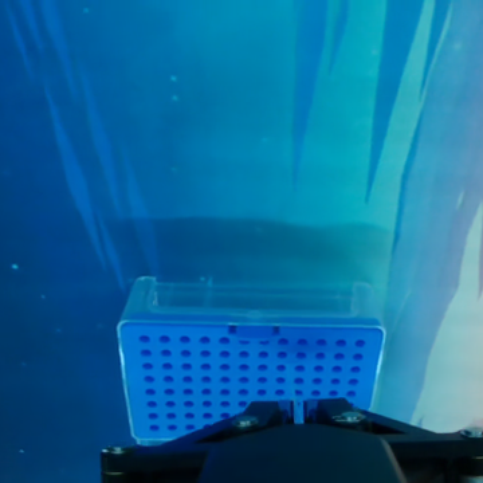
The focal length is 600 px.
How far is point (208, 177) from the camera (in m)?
0.270
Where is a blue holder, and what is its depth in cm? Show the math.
Pixel: (226, 348)
Edge pixels: (121, 360), (380, 360)
Size in pixels = 380 - 121 = 259 px
Actual size ≈ 12.3 cm
Distance = focal length × actual size / size in pixels = 600 × 12.3 / 259 = 28.5 cm
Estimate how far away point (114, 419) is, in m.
0.358
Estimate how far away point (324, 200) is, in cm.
27.9
